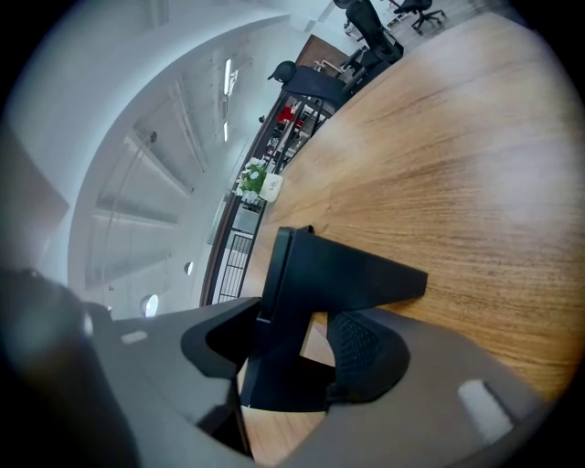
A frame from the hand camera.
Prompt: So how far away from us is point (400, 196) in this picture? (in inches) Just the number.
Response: 4.3

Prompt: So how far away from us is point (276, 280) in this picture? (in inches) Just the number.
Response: 2.9

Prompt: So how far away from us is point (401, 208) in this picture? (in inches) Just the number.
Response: 4.2

